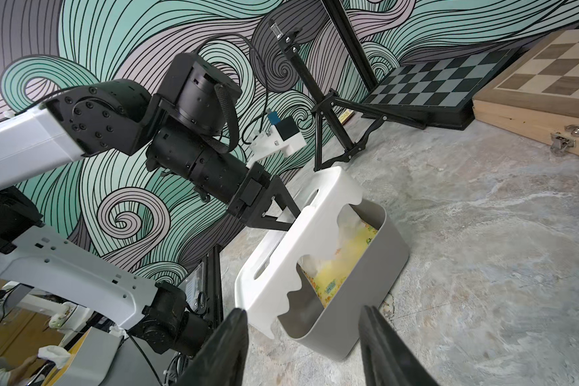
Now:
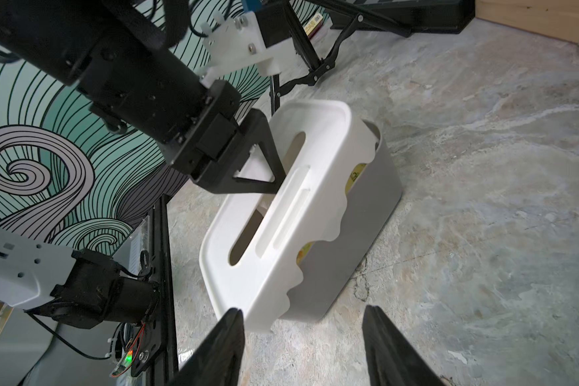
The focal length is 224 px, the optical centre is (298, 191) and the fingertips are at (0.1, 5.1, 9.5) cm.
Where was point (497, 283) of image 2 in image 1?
[500, 330]
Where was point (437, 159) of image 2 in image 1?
[450, 228]
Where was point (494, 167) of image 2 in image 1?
[495, 237]
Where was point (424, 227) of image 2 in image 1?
[440, 282]
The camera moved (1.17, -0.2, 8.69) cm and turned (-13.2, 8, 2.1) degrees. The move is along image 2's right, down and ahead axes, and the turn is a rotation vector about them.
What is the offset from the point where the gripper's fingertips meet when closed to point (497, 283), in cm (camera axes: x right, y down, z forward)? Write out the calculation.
In image 1: (500, 330)
Lens distortion: small
Without the rotation = (500, 330) rotated by (13.2, -8, -2.1) degrees = (437, 252)
Shift in x = 437 - 497 = -60 px
Pixels from centre = 437 - 298 = 139 px
Depth = (focal length · move right - pixels from centre · move ahead) / shift = (224 · 1.17 - 139 · 8.69) / (-60) = (262.08 - 1207.91) / (-60) = -945.83 / (-60) = 15.8 cm
Right of the camera ≈ 14.1 cm
Down from the camera ≈ 6.1 cm
Offset = (right, down, depth) - fingertips = (14.1, 6.1, 15.8) - (0.1, 5.1, 9.5) = (14.0, 1.0, 6.3) cm
Between the fingers? no
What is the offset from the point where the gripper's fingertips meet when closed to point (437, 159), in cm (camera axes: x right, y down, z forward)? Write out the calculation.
In image 1: (450, 228)
Lens distortion: small
Without the rotation = (450, 228) rotated by (13.2, -8, -2.1) degrees = (407, 171)
Shift in x = 407 - 437 = -30 px
Pixels from centre = 407 - 298 = 109 px
Depth = (focal length · move right - pixels from centre · move ahead) / shift = (224 · 1.17 - 109 · 8.69) / (-30) = (262.08 - 947.21) / (-30) = -685.13 / (-30) = 22.8 cm
Right of the camera ≈ 14.1 cm
Down from the camera ≈ -3.0 cm
Offset = (right, down, depth) - fingertips = (14.1, -3.0, 22.8) - (0.1, 5.1, 9.5) = (14.0, -8.1, 13.3) cm
Between the fingers? no
